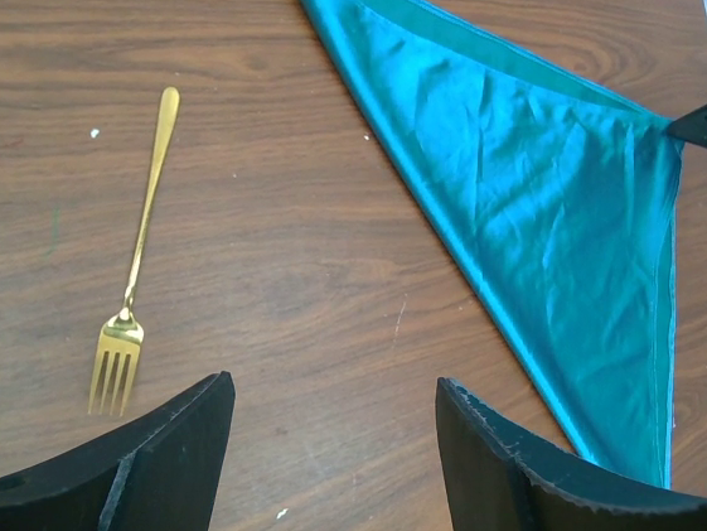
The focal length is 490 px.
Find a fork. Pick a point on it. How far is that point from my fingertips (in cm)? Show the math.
Where the fingertips would meet: at (332, 386), depth ≈ 14.8 cm
Fork: at (120, 333), depth ≈ 29.9 cm
Ahead = object depth - fingertip depth = 29.9 - 14.8 = 15.1 cm
Right of the fingertips ≈ -13.8 cm
Down from the fingertips ≈ -0.7 cm
Total distance = √(ahead² + right² + down²) = √(15.1² + (-13.8)² + (-0.7)²) = 20.5 cm
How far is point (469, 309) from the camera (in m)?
0.410
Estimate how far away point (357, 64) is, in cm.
38.2
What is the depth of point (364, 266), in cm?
37.4
